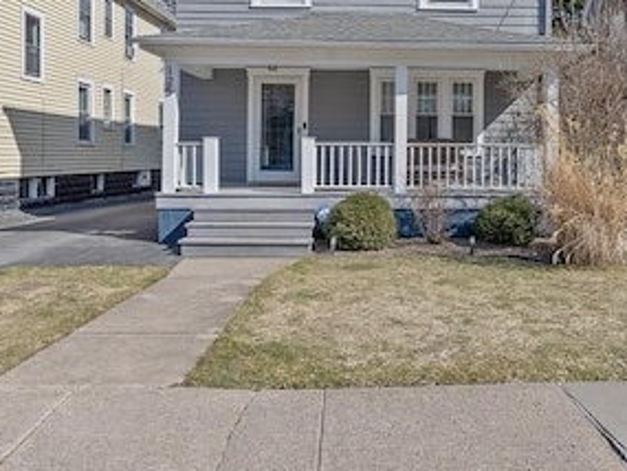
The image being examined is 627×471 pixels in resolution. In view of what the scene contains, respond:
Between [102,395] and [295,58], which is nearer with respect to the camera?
[102,395]

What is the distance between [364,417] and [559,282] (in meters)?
4.86

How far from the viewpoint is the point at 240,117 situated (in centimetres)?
1531

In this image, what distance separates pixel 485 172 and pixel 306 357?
322 inches

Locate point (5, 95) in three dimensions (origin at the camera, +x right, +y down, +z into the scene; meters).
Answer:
(-7.08, -3.30, 17.51)

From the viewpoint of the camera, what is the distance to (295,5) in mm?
14759

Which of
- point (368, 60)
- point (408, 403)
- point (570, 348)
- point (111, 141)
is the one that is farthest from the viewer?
point (111, 141)

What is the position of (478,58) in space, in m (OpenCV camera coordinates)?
(3.02, -3.23, 12.86)

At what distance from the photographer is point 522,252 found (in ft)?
37.1

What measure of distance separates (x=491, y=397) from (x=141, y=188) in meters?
23.2

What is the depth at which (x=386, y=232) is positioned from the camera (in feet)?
39.5

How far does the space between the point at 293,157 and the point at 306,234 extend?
341 centimetres

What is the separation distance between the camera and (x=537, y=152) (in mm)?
12566

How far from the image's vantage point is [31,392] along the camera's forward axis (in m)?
5.50

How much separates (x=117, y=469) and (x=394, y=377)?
7.03 feet

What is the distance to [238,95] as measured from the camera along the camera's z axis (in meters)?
15.3

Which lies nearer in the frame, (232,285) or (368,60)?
(232,285)

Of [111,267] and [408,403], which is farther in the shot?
[111,267]

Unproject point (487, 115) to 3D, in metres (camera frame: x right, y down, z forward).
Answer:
(3.65, -2.51, 14.83)

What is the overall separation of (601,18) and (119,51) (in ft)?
50.8

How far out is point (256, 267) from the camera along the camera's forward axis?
10.8m

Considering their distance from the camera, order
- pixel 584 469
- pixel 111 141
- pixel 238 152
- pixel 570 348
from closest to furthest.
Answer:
1. pixel 584 469
2. pixel 570 348
3. pixel 238 152
4. pixel 111 141

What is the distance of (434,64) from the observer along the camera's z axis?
509 inches
